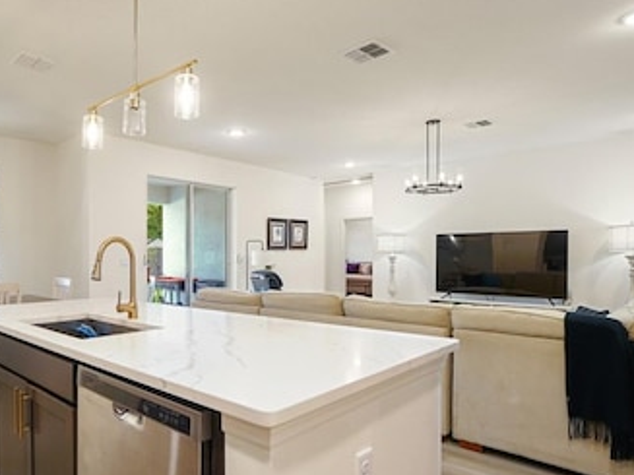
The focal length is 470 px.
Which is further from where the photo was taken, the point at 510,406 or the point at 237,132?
the point at 237,132

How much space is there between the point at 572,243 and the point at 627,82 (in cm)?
281

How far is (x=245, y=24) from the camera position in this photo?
290 cm

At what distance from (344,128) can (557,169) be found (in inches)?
123

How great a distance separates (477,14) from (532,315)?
1764 mm

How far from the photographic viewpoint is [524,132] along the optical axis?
243 inches

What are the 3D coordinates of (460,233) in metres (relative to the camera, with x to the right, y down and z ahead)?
(1.92, -0.05, 7.54)

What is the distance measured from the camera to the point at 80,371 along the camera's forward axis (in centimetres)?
140

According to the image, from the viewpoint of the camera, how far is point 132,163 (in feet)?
18.0

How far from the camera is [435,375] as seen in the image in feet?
5.56

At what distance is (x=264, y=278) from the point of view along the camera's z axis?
7119 mm

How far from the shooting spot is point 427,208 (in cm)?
783

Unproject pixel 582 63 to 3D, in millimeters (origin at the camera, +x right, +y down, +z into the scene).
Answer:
(1840, -1273, 4046)

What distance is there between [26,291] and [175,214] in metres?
2.23

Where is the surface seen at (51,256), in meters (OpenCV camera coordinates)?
(-3.44, 0.25, 5.52)

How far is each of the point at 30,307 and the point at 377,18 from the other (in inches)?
103

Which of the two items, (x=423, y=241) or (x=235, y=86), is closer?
(x=235, y=86)

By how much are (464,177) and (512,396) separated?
16.5 feet

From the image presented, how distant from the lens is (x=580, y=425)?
109 inches

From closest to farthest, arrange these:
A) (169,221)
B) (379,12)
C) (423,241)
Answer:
(379,12) < (169,221) < (423,241)

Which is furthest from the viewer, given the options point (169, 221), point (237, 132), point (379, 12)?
point (169, 221)

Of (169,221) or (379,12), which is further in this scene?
(169,221)

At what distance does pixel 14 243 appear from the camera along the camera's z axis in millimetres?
5146
